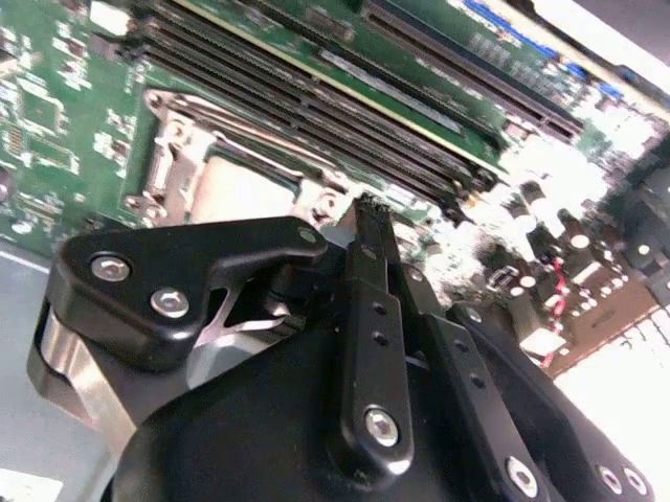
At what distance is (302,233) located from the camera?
4.66 inches

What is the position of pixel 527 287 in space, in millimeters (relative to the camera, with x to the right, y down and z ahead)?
(96, 19, 205)

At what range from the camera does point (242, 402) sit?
6.4cm

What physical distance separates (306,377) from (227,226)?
0.149 ft

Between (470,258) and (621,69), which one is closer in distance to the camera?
(621,69)

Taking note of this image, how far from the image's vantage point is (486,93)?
0.14 metres

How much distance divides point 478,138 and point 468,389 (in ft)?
0.33

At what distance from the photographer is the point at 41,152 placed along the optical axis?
0.610 ft

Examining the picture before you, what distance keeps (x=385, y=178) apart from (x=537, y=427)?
10.9 centimetres

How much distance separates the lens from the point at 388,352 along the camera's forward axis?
0.08 metres

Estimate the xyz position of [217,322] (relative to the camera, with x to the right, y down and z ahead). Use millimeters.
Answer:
(-28, 17, 97)

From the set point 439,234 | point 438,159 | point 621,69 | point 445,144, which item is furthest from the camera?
point 439,234

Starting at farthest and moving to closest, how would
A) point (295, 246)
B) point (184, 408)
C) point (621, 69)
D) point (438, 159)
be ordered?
point (438, 159) > point (295, 246) > point (621, 69) > point (184, 408)

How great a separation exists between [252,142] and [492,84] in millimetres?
94

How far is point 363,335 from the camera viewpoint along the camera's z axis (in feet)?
0.27

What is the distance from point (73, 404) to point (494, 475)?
77 mm

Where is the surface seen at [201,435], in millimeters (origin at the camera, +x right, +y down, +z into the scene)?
(-18, 26, 56)

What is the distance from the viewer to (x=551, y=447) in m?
0.09

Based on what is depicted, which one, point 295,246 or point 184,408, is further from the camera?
point 295,246

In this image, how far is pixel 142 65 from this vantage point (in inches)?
6.21

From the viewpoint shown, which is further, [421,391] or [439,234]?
[439,234]

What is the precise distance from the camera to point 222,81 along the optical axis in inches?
6.06
